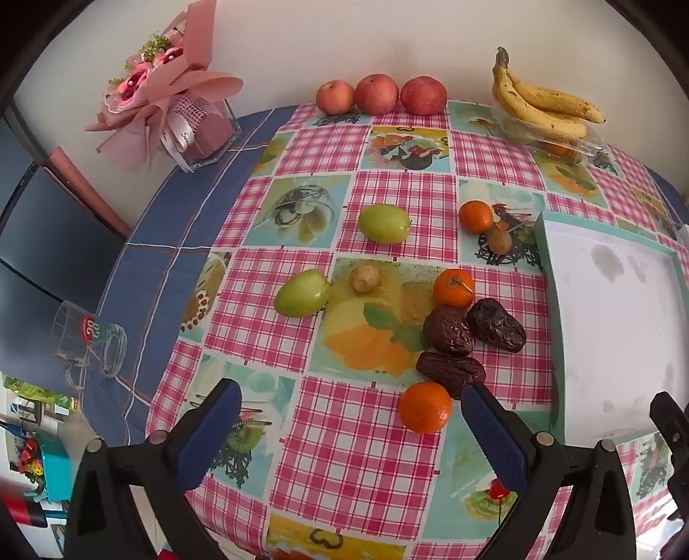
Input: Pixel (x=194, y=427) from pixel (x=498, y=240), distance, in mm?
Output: ~261 millimetres
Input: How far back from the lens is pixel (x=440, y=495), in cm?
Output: ~15.8 centimetres
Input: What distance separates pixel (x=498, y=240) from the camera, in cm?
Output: ~21.6 centimetres
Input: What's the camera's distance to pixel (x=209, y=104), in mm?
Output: ~295 millimetres
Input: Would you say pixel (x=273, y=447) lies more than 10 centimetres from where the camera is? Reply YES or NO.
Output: YES
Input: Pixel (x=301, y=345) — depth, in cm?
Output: ~23.5 centimetres
